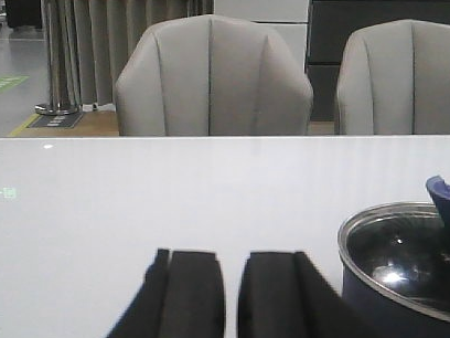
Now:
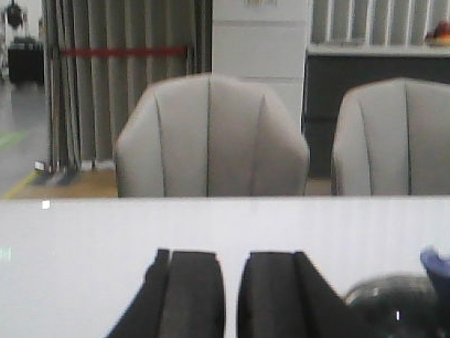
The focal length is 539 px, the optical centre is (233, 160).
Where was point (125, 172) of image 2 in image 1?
[125, 112]
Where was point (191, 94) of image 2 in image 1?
[191, 34]
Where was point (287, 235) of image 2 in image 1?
[289, 174]
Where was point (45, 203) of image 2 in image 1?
[47, 143]
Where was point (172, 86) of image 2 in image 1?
[172, 27]
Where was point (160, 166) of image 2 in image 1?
[161, 107]
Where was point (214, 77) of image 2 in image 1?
[215, 18]
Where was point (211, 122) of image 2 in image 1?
[212, 62]
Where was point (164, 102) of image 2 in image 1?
[164, 42]
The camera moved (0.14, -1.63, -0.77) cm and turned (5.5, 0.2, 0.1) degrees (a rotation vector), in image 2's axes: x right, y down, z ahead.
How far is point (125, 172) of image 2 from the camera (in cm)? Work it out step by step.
Same point in image 1: (125, 112)
Lens distortion: small
Corrected for the turn = (125, 112) rotated by (-5.5, -0.2, -0.1) degrees = (123, 164)
Parallax in y = 164 − 172 = -8 px, too small to triangulate
Depth by eye ≈ 127.3 cm
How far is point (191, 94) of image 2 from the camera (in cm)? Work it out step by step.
Same point in image 1: (191, 34)
Lens distortion: small
Corrected for the turn = (191, 34) rotated by (-5.5, -0.2, -0.1) degrees = (190, 88)
Parallax in y = 88 − 94 = -6 px, too small to triangulate
Depth by eye ≈ 139.6 cm
